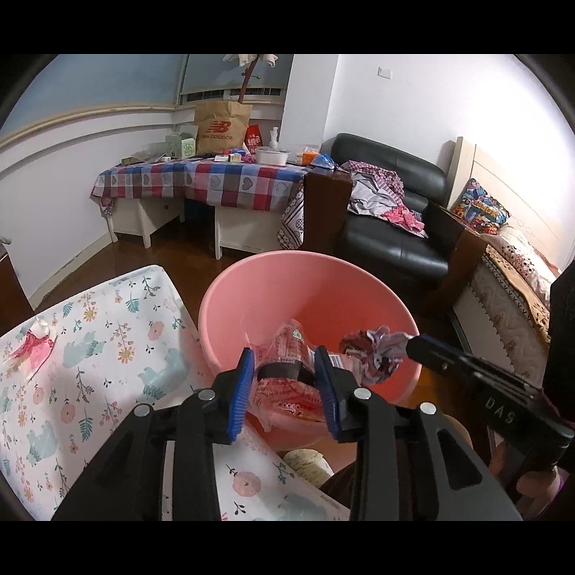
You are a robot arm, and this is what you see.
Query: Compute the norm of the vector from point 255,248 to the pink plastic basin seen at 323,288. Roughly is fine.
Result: 86 centimetres.
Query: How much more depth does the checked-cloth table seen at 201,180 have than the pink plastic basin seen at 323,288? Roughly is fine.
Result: 54 centimetres.
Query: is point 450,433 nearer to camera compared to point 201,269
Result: Yes.
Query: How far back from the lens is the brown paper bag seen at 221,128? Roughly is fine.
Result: 96 centimetres.
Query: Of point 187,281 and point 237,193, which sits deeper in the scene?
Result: Point 187,281.
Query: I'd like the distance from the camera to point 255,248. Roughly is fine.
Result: 111 centimetres.
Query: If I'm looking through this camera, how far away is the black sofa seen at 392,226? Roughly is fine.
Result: 93 centimetres.
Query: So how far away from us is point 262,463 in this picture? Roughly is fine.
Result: 12 centimetres.
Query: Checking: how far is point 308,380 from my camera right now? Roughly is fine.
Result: 11 centimetres.
